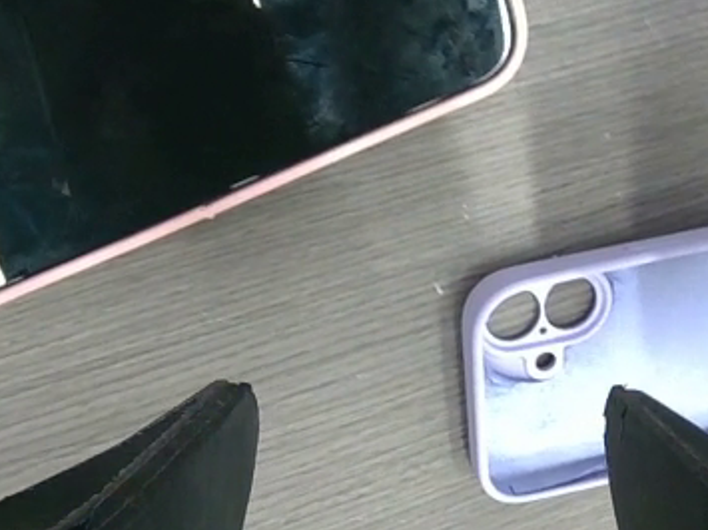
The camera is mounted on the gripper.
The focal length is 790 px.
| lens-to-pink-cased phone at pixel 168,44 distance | 16.5 centimetres |
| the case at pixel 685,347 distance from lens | 23.2 centimetres |
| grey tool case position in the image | not in view |
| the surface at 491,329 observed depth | 21.9 centimetres |
